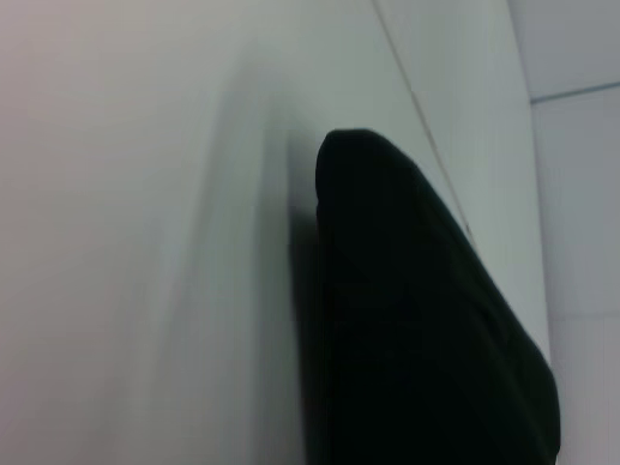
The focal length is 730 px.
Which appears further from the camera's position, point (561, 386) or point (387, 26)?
point (561, 386)

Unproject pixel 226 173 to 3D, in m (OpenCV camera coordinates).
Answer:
(-0.022, -0.016, 0.195)

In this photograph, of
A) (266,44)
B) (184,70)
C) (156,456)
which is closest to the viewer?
(156,456)

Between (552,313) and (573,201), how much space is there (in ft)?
0.541

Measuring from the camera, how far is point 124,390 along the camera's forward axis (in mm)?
144

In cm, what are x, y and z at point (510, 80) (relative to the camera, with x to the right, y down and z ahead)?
(24.5, -18.6, 89.3)

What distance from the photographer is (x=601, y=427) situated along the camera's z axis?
2.709ft

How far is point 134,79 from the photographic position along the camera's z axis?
163 millimetres

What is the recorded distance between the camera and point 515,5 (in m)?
0.996

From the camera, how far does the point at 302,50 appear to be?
0.860ft

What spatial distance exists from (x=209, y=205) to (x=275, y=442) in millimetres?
67

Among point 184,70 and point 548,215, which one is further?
point 548,215

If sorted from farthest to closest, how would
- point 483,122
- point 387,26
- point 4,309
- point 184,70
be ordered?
1. point 483,122
2. point 387,26
3. point 184,70
4. point 4,309

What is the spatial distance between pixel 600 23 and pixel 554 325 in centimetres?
42.1

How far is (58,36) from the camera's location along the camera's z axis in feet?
0.463

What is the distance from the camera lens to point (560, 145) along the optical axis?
3.391 feet

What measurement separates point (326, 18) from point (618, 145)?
0.815m

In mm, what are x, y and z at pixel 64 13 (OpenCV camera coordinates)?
(-48, -43, 144)

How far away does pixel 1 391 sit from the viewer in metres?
0.117

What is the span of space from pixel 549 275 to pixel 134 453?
87.1 cm

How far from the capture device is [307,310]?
9.12 inches

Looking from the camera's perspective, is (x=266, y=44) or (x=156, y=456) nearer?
(x=156, y=456)

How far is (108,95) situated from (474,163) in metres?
0.450
